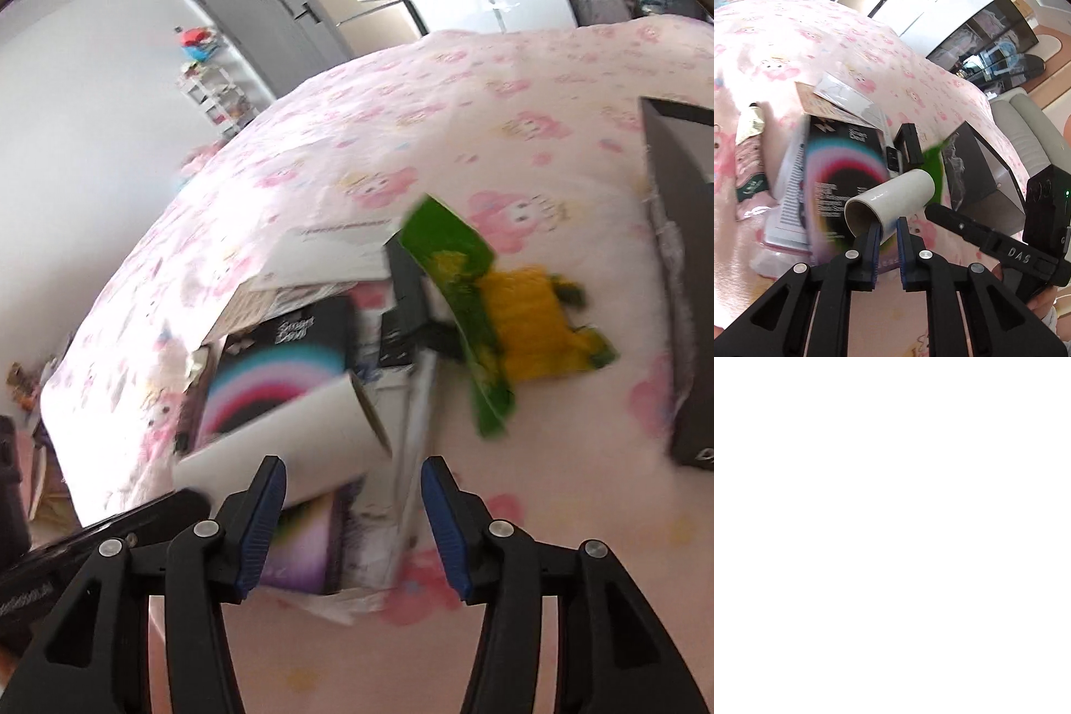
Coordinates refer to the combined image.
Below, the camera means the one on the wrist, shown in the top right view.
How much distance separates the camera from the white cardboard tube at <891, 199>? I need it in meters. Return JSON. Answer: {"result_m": 0.132}
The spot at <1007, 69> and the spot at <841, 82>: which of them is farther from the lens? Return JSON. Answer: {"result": "spot at <1007, 69>"}
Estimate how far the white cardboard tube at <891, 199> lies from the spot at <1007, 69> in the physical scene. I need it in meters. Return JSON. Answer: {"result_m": 2.487}
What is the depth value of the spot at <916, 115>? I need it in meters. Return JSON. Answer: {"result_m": 0.426}
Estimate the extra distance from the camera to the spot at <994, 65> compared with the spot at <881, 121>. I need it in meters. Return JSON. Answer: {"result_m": 1.203}
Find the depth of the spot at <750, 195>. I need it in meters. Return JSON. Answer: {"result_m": 0.104}
